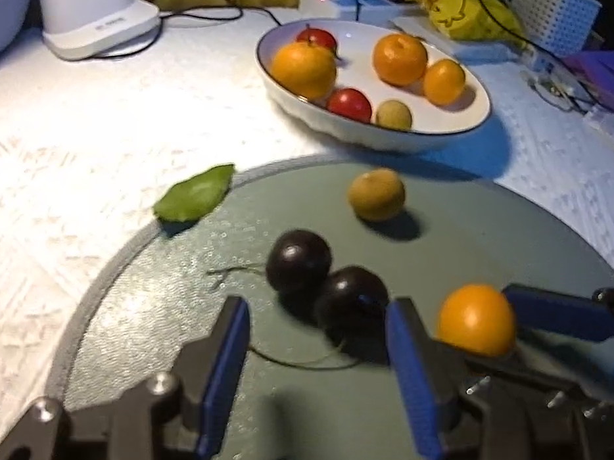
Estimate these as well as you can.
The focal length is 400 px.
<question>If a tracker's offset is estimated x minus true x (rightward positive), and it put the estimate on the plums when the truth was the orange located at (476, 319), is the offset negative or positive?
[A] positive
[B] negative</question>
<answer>[B] negative</answer>
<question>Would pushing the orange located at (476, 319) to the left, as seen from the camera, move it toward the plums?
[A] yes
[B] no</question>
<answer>[A] yes</answer>
